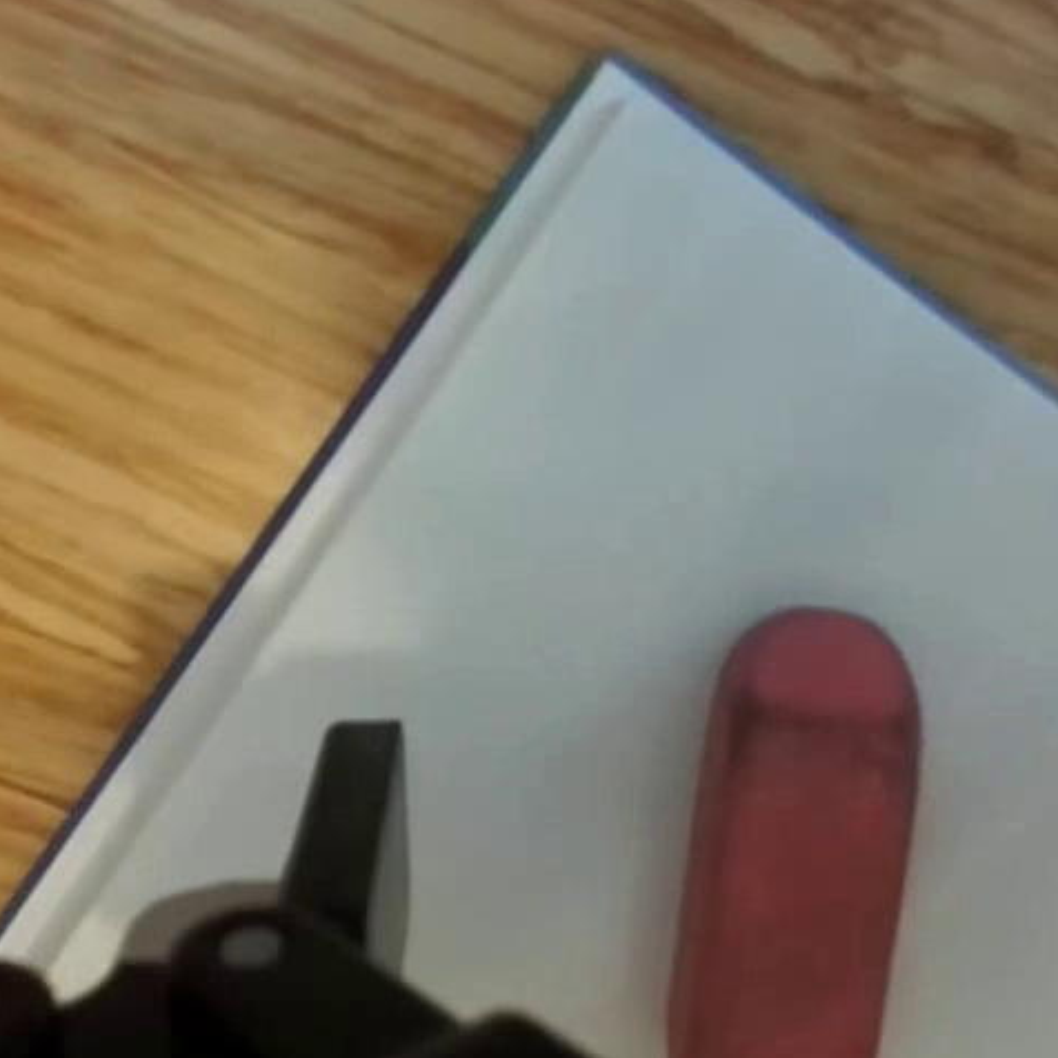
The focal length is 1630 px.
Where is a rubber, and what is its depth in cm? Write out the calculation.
Location: (801, 883)
Endpoints: (686, 869), (902, 900)
Apparent size = sqrt((902 - 686)^2 + (900 - 869)^2) = 218 px
Actual size ≈ 2.2 cm
Depth = focal length * actual size / apparent size = 1630 * 2.2 / 218 = 16.4 cm
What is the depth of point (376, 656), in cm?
19.5
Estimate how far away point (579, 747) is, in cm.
19.7
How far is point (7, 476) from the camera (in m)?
0.193
